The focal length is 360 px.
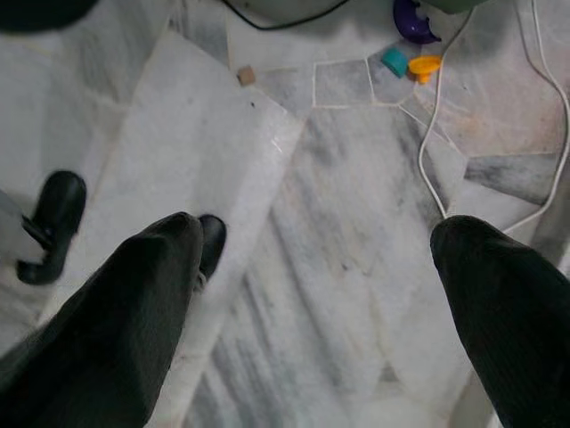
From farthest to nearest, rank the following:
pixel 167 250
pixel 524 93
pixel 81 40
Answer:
pixel 524 93 → pixel 81 40 → pixel 167 250

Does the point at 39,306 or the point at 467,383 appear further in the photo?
the point at 467,383

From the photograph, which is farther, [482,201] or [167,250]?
[482,201]

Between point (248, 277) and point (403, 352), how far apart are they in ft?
1.108

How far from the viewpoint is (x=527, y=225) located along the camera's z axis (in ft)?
2.322

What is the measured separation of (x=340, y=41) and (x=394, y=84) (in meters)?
0.126

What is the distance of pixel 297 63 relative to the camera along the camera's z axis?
64.9 cm

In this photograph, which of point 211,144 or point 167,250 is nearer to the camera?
point 167,250

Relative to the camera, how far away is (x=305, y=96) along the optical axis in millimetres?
654

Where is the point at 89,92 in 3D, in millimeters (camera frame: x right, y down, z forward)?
(-330, -200, 608)

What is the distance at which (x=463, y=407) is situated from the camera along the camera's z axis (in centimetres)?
69.3

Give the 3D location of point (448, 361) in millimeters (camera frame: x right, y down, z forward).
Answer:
(325, 299, 708)

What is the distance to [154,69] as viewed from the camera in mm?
620

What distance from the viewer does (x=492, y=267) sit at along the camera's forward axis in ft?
0.241

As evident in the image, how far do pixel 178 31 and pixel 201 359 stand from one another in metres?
0.582

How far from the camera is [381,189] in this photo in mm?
680

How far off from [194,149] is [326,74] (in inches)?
10.79

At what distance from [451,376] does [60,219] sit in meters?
0.779

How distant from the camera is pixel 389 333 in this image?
692 mm

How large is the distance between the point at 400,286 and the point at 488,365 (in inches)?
25.71

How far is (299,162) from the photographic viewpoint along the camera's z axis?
25.97 inches

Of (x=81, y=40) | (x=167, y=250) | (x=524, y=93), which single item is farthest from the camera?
(x=524, y=93)

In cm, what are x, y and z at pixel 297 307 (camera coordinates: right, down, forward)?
(2.5, 18.0, 66.9)
